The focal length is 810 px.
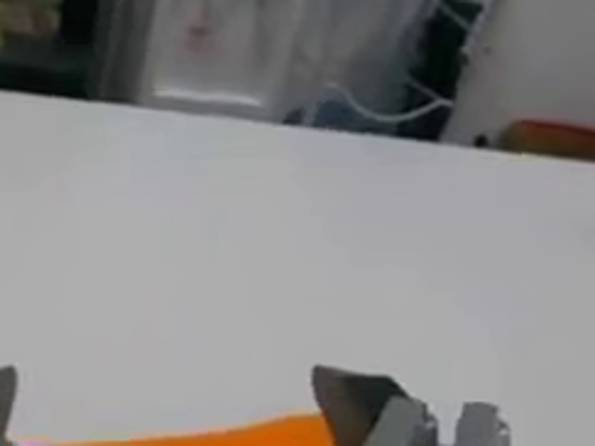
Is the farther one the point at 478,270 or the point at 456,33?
the point at 456,33

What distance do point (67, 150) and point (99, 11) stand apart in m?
1.212

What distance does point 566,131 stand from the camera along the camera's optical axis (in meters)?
2.368

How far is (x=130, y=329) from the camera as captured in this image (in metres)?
0.429

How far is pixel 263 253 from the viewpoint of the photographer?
1.749 feet

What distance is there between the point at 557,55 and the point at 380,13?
0.521 m

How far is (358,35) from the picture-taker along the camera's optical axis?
204.7 cm

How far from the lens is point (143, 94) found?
1561 mm

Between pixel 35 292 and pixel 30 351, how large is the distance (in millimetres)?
47

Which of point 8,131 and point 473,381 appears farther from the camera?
point 8,131

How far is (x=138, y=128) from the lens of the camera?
63.6 centimetres

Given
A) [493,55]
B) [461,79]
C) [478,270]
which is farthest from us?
[493,55]

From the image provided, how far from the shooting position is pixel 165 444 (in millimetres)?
367

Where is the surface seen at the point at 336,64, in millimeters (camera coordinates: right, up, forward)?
(88, 395, 2074)

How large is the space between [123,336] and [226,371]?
5.7cm

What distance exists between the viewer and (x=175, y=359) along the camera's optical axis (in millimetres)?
421

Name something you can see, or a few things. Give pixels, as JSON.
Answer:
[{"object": "orange fabric", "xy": [155, 444]}]

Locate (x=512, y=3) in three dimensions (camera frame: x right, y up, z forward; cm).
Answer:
(52.1, 54.8, 214.4)
